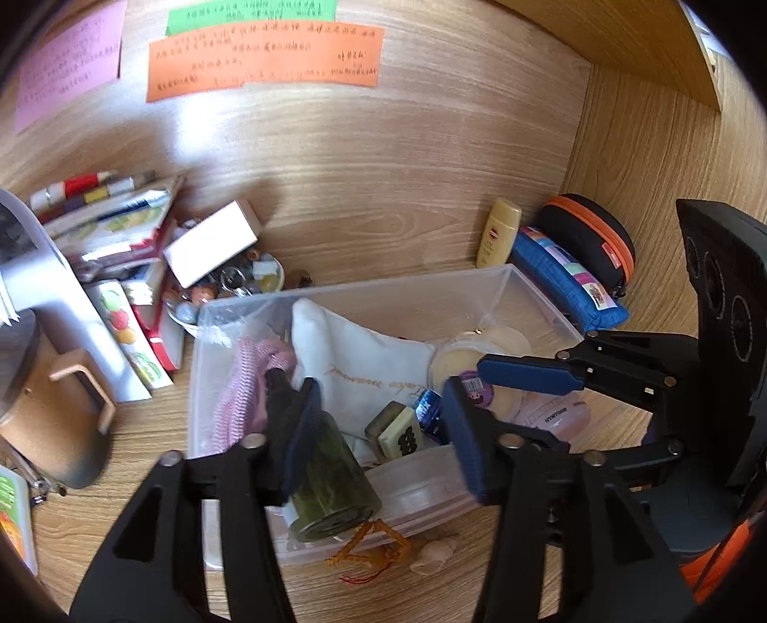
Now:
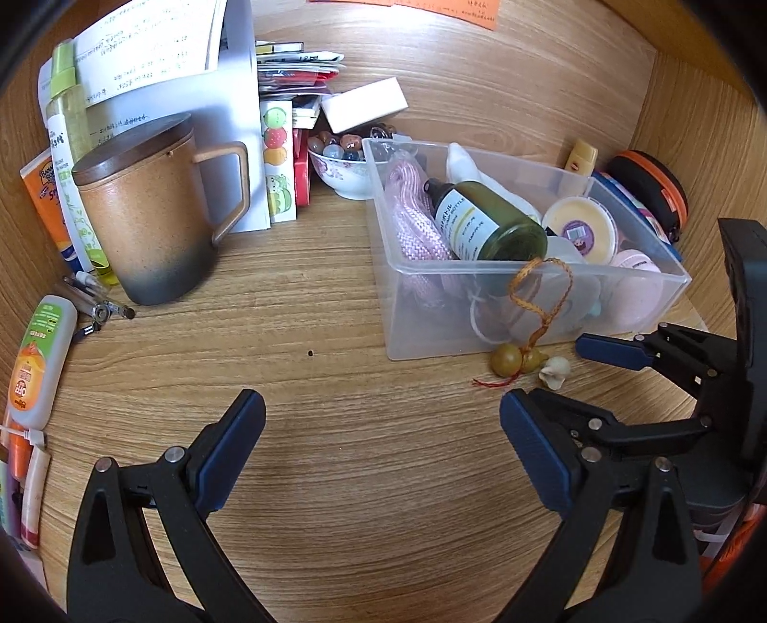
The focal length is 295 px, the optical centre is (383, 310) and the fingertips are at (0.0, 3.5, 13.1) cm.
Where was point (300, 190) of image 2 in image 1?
[164, 360]
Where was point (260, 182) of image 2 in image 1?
[123, 364]
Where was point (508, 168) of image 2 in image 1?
[386, 293]
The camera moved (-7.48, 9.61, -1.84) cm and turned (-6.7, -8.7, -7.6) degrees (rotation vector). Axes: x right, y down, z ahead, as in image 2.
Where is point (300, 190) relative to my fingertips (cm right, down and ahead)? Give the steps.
In image 1: (164, 360)
Lens distortion: too large to triangulate
Depth by eye ≈ 22.8 cm
Right of the camera ≈ -7.1 cm
Down from the camera ≈ -10.2 cm
From the fingertips = (right, down, depth) - fingertips = (-7.1, -10.2, 22.8) - (0.0, 3.5, 13.1) = (-7.1, -13.7, 9.7) cm
Would closing now pinch that exact spot? no
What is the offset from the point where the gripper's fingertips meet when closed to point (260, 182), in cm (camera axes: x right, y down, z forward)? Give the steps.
In image 1: (123, 364)
Lens distortion: too large to triangulate
Depth by eye ≈ 20.3 cm
Right of the camera ≈ -9.7 cm
Down from the camera ≈ -10.1 cm
From the fingertips = (right, down, depth) - fingertips = (-9.7, -10.1, 20.3) - (0.0, 3.5, 13.1) = (-9.7, -13.6, 7.2) cm
Would closing now pinch that exact spot? no
